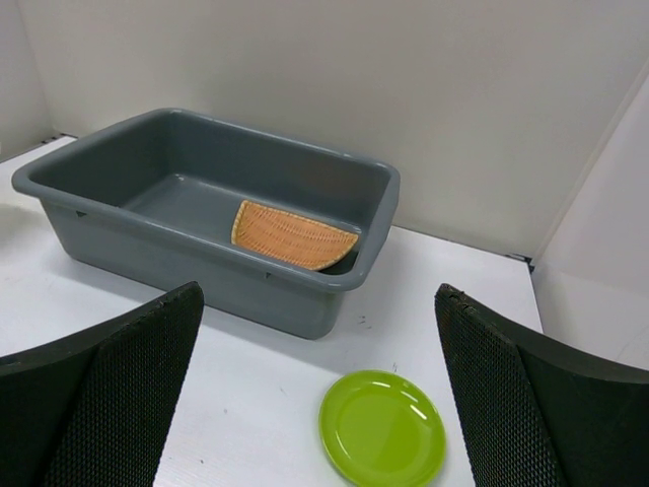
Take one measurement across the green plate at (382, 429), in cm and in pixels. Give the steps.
Physical size ≈ 15.2 cm
Edges: (318, 428), (443, 428)
Apparent size = 443 − 318 = 125 px
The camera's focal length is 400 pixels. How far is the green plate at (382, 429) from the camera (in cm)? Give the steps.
Distance = focal length × physical size / apparent size = 400 × 15.2 / 125 = 48.6 cm
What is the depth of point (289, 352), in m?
0.548
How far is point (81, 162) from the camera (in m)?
0.632
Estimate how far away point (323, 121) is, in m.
0.777
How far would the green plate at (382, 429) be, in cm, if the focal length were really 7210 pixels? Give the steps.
Distance = focal length × physical size / apparent size = 7210 × 15.2 / 125 = 876.7 cm
